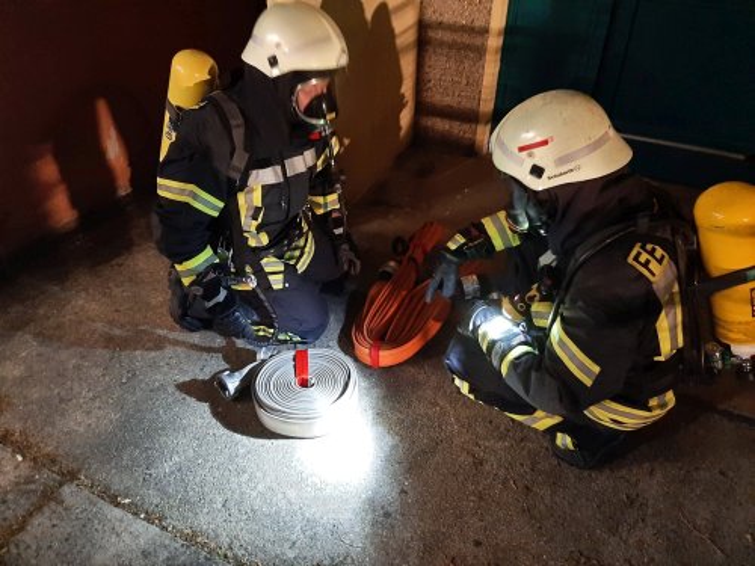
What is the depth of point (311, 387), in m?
1.89
